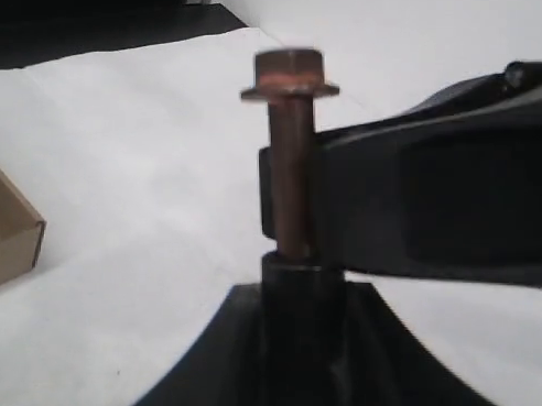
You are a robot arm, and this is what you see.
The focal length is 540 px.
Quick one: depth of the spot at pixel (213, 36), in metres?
0.695 m

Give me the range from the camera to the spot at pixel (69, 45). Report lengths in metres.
0.567 m

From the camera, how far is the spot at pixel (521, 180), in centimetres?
9.2 cm

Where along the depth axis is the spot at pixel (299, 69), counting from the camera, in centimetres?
10.2 cm

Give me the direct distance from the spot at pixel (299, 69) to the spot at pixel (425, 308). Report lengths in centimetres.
44.8 cm

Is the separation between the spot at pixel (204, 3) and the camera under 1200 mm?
Yes

